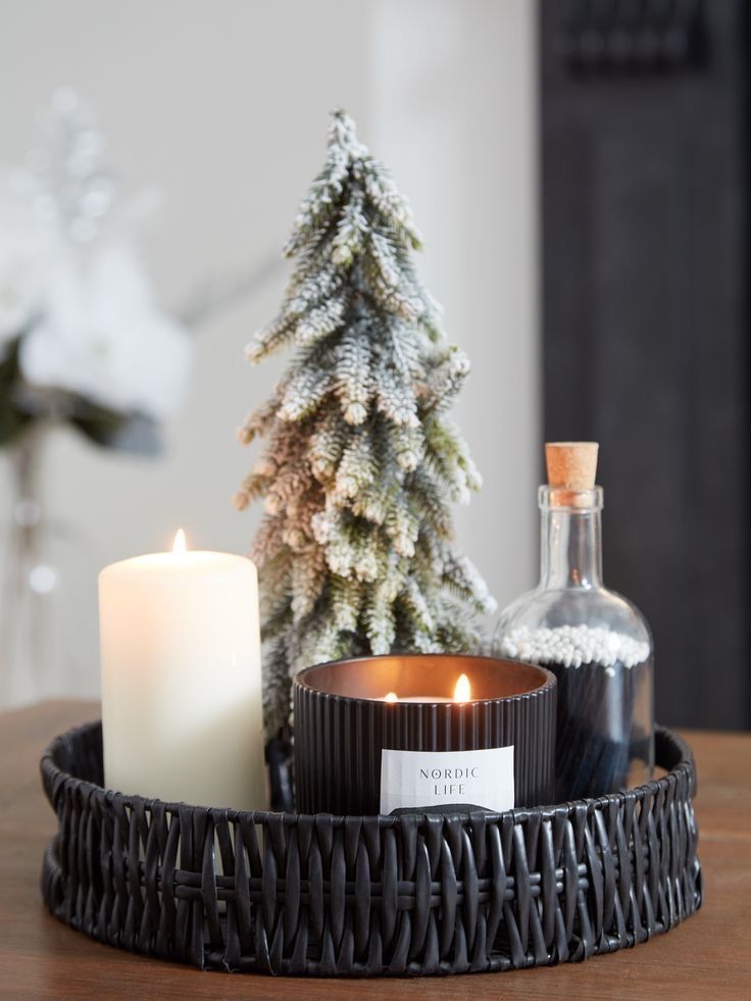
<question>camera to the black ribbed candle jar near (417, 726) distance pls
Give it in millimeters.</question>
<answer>800 millimeters or so.</answer>
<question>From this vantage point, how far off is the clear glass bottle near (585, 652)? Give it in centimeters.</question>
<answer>90.3 centimeters from the camera.</answer>
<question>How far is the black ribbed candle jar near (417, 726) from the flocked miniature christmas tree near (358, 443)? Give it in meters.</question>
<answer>That's roughly 0.191 meters.</answer>
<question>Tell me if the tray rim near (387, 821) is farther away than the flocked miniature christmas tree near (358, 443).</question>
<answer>no</answer>
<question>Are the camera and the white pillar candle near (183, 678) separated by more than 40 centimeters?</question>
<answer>yes</answer>
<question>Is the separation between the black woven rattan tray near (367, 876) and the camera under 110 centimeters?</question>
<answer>yes</answer>
